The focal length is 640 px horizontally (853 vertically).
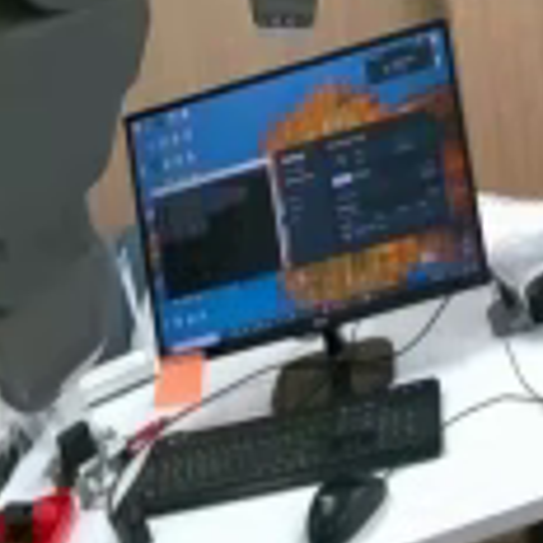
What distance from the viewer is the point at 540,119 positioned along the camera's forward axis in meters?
2.39

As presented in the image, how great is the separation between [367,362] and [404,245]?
0.16 meters

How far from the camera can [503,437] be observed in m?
0.78

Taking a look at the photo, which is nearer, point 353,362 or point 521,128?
point 353,362

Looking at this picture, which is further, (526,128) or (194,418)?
(526,128)

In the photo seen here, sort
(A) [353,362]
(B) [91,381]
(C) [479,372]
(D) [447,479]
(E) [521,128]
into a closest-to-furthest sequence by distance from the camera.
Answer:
(D) [447,479], (C) [479,372], (A) [353,362], (B) [91,381], (E) [521,128]

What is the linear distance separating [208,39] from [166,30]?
17.1cm

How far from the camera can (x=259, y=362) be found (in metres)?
1.23

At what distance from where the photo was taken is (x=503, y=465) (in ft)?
2.40

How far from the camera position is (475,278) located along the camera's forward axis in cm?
97.2

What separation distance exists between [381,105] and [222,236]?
0.995ft

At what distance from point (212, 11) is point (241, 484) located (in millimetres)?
1999

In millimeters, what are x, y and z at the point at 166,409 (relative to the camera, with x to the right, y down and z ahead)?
(-182, 181, 1195)

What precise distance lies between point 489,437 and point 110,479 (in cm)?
56.5

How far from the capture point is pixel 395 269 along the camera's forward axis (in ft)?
3.29

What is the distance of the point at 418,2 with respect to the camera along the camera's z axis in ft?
8.07

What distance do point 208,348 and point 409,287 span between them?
1.100ft

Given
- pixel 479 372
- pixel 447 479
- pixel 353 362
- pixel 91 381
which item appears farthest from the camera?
pixel 91 381

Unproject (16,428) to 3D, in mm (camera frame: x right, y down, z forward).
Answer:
(-493, 227, 1357)

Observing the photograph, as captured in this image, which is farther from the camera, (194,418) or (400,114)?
(194,418)

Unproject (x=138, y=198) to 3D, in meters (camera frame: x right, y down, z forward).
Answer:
(-0.217, -0.092, 1.092)

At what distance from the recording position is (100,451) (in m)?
1.09

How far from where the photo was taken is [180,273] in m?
1.09
